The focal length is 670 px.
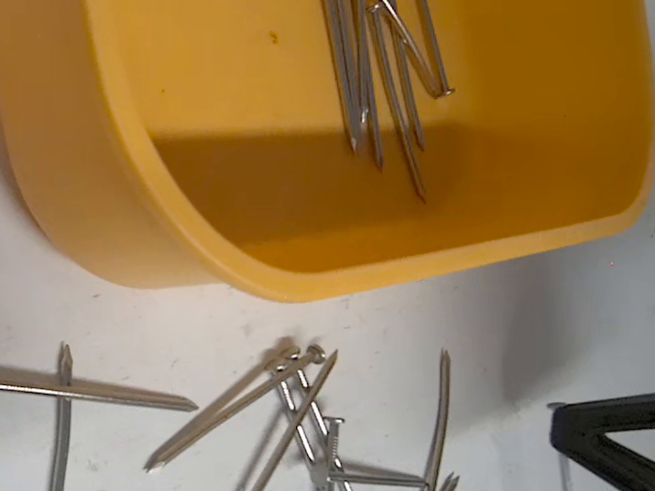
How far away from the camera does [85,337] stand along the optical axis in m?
0.18

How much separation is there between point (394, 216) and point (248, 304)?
84mm

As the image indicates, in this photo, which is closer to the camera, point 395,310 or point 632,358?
point 395,310

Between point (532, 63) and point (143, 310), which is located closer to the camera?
point (143, 310)

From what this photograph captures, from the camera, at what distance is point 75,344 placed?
6.84 inches

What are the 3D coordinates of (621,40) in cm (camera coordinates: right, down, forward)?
(9.5, -6.5, 30.7)

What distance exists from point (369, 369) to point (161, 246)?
0.15 m

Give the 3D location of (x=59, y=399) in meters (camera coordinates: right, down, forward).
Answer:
(-0.069, 0.038, 0.167)

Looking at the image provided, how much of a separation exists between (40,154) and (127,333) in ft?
0.20

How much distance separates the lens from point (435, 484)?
0.29 meters

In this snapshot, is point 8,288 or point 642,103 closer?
point 8,288

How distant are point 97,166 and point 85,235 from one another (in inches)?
1.13

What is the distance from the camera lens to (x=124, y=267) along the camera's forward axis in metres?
0.16

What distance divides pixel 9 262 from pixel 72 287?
20 mm

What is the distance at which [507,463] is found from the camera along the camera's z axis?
33.6 cm

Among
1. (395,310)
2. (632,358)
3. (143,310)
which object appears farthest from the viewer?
(632,358)

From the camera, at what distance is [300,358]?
0.772 feet

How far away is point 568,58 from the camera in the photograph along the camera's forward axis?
0.31m

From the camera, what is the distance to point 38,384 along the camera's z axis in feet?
0.53

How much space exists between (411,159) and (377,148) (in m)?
0.02

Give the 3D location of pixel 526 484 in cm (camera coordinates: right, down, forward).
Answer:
(8.4, 10.3, 34.7)

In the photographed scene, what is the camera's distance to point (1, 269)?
16.0 centimetres

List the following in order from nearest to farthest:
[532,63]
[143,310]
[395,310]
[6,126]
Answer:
1. [6,126]
2. [143,310]
3. [395,310]
4. [532,63]
